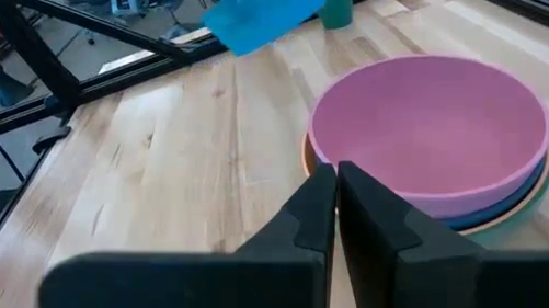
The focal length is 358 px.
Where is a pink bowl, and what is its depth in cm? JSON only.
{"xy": [431, 136], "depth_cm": 29.4}
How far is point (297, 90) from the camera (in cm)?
49.0
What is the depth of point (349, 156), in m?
0.29
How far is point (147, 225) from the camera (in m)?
0.37
